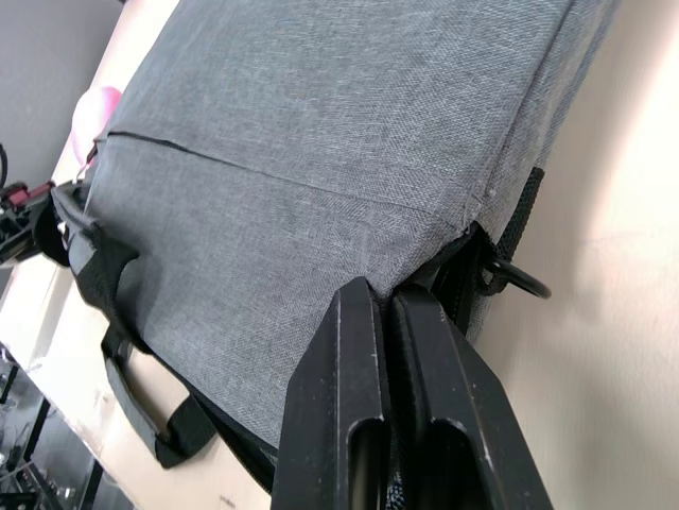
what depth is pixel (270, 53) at 142 mm
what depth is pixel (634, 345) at 103 mm
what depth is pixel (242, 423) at 110 mm
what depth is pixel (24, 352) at 432 mm
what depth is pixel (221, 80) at 158 mm
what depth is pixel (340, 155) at 111 mm
